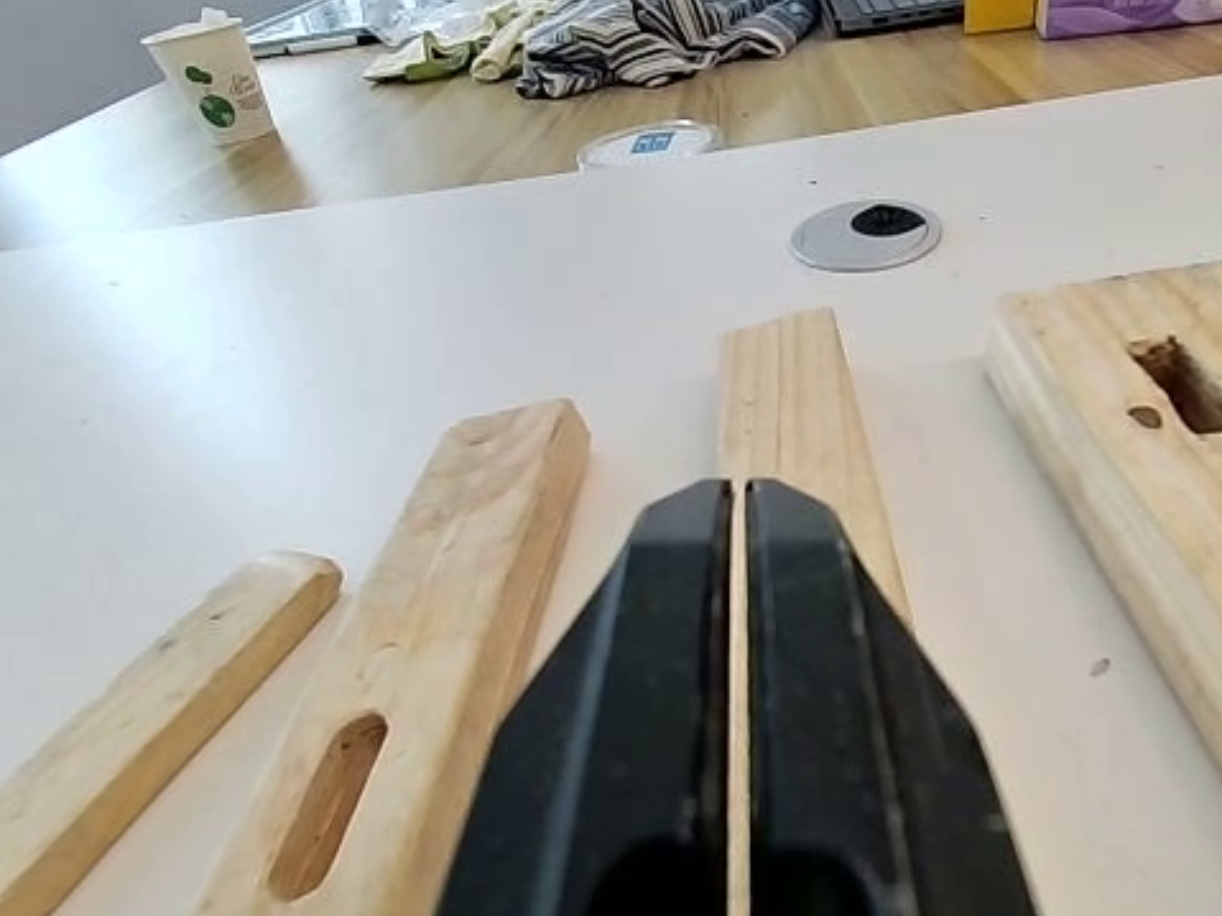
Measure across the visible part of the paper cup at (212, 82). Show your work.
True size ≈ 5.9 cm
Opposite edges: (181, 93), (256, 69)
Apparent size = √((256 - 181)² + (93 - 69)²) = 79 px
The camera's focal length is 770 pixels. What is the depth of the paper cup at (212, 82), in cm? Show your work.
Distance from the camera = focal length × true size / apparent size = 770 × 5.9 / 79 = 57.5 cm
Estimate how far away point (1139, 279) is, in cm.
20.7
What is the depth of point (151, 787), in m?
0.16
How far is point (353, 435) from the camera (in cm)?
24.4
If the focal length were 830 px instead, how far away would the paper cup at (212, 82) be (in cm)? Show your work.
Distance from the camera = focal length × true size / apparent size = 830 × 5.9 / 79 = 62.0 cm
